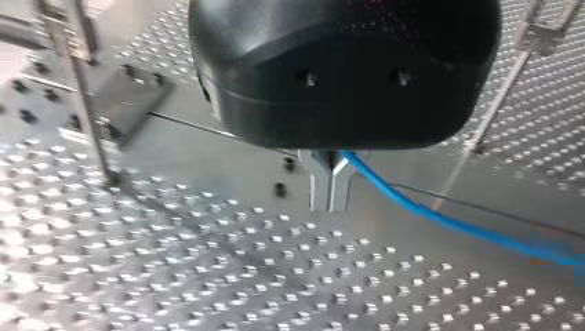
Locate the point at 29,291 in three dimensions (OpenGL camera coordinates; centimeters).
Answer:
(-15.5, -6.8, -24.5)

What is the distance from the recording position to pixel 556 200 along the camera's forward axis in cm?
36.3

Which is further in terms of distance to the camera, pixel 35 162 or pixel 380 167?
pixel 380 167

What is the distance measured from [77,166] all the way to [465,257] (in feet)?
0.962

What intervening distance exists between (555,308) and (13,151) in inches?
15.94

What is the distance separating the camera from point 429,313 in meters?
0.272

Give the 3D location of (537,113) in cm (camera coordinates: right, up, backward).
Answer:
(26.0, 6.6, -45.4)

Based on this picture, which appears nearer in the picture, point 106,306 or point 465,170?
point 106,306

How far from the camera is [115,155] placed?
32.6 cm

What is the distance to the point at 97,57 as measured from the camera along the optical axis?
41.0 centimetres

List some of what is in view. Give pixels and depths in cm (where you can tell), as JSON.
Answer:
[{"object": "blue cable", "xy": [443, 222]}, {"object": "perforated table", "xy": [209, 276], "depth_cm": 26.8}]

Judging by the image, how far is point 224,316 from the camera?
25.1cm

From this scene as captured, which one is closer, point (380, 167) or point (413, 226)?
point (413, 226)

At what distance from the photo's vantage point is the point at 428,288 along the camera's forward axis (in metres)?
0.284

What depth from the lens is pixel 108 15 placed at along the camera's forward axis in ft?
1.522

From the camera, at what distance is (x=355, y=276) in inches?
11.13

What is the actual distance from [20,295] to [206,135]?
0.573 feet

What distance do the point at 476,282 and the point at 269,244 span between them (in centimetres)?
14.6
